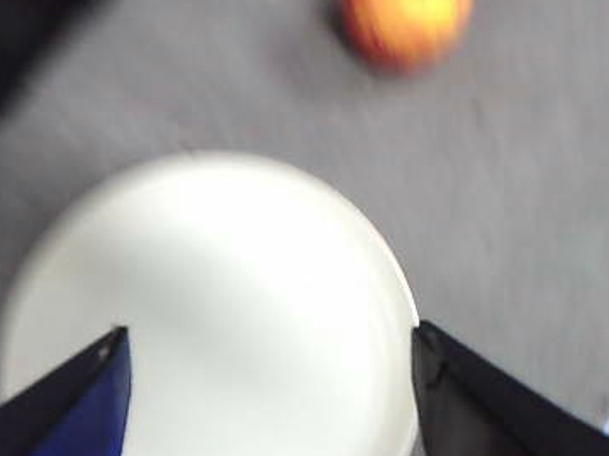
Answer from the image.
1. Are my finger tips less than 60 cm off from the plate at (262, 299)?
Yep
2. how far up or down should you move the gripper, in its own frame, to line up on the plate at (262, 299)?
Down 12.0 cm
